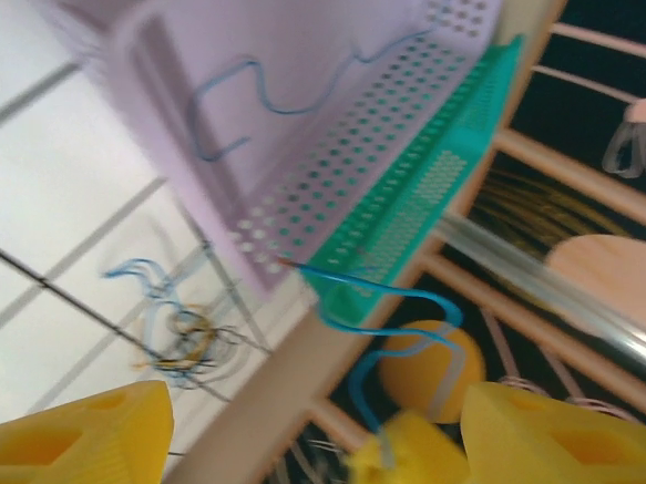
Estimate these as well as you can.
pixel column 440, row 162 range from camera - 0.66 metres
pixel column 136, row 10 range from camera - 0.14 metres
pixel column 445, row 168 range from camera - 0.66 metres
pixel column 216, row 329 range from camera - 0.50 metres
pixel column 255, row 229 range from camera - 0.38 metres
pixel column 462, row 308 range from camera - 0.82 metres
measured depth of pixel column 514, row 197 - 0.74 metres
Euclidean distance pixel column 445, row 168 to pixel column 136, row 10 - 0.58 metres
